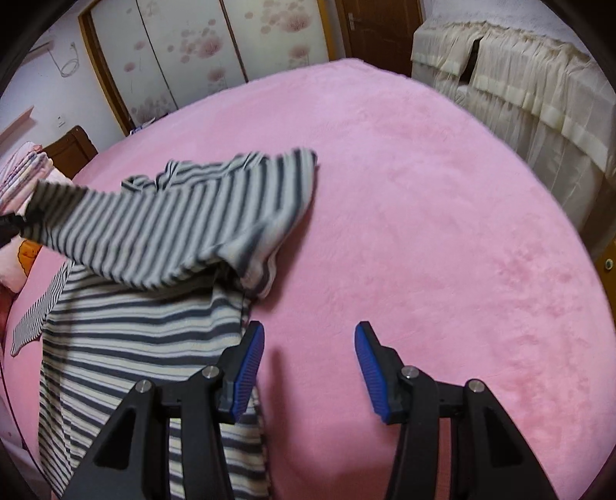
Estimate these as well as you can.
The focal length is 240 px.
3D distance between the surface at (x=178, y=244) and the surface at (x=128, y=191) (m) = 0.241
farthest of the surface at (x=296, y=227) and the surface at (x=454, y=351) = surface at (x=296, y=227)
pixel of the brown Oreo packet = No brown Oreo packet in view
